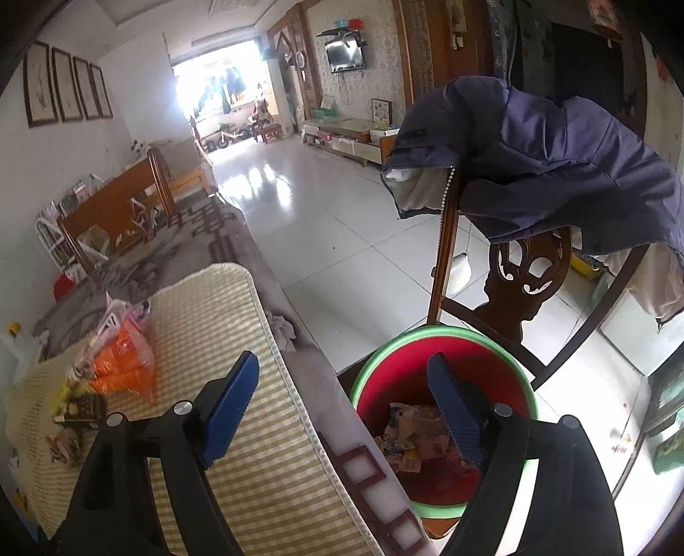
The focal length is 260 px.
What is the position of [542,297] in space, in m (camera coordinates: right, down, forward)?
(0.382, 0.016, 0.394)

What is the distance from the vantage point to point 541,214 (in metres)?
0.307

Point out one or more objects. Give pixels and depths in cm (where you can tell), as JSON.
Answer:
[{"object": "blue jacket", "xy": [555, 162]}, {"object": "wooden chair", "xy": [526, 282], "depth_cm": 41.2}]

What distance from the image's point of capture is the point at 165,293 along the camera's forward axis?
0.369 m

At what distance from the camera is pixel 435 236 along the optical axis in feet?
5.191

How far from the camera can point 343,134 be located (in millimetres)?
2620

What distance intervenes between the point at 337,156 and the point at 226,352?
311.0 cm

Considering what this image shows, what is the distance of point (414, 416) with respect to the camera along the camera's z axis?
1.330 feet

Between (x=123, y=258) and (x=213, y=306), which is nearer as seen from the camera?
(x=213, y=306)

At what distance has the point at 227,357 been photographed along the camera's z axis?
270 mm

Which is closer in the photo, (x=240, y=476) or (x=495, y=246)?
(x=240, y=476)

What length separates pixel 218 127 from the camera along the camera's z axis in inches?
156.69

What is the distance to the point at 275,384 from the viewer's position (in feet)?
0.788

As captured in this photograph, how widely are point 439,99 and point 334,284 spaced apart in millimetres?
1135

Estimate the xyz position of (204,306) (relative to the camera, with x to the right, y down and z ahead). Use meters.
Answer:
(-0.192, 0.025, 0.332)

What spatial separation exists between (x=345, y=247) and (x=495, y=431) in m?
1.589

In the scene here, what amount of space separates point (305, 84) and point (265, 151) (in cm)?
128.8
